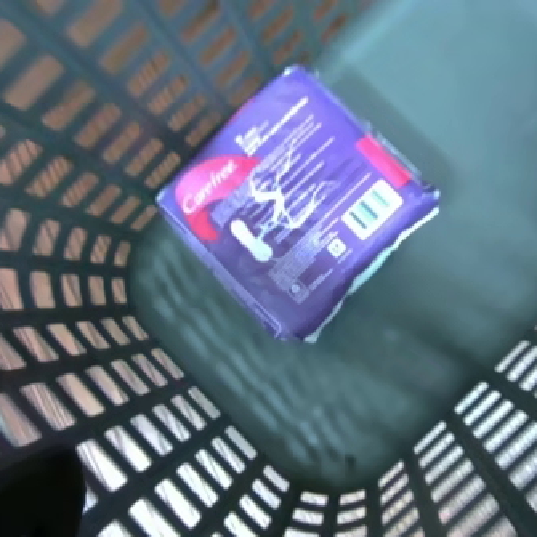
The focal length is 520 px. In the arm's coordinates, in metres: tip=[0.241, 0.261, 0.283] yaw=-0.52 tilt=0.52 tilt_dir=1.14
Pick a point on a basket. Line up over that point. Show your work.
Basket: pixel (26, 109)
Going straight down, the gripper lands at: (363, 364)
Error right in the picture: about -0.148 m
Error up in the picture: about 0.120 m
Picture right, in the arm's axes = (cos(yaw), sin(yaw)) = (cos(-0.52), sin(-0.52)) = (0.868, -0.497)
Picture up, in the arm's axes = (-sin(yaw), cos(yaw)) = (0.497, 0.868)
Move = error right * picture right + error up * picture up = -0.148 * (0.868, -0.497) + 0.120 * (0.497, 0.868) = (-0.069, 0.178) m
Target = tip + move = (0.241, 0.261) + (-0.069, 0.178) = (0.172, 0.439) m
Length of the move = sqrt((-0.069)^2 + 0.178^2) = 0.191 m
Already lined up (within 0.02 m)? 0.191 >= 0.02, so no
